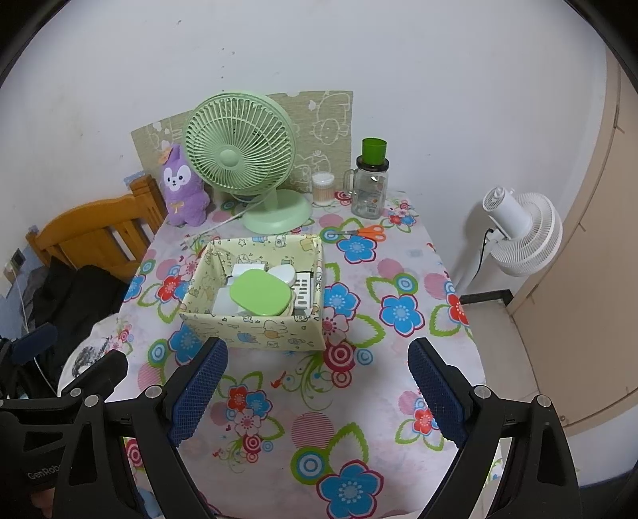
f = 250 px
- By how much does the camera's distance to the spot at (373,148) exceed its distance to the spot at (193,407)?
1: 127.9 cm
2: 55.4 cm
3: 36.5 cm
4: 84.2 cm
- 3
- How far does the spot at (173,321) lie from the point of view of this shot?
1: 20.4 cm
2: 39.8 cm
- 2
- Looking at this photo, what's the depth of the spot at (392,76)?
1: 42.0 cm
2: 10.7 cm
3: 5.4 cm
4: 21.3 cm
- 1
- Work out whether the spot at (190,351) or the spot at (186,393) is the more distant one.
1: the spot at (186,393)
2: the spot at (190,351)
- 2
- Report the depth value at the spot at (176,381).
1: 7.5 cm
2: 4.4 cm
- 1
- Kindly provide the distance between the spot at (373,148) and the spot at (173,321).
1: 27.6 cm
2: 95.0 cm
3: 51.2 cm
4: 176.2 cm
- 3
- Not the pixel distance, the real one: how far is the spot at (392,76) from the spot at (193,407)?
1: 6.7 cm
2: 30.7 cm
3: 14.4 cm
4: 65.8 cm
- 4
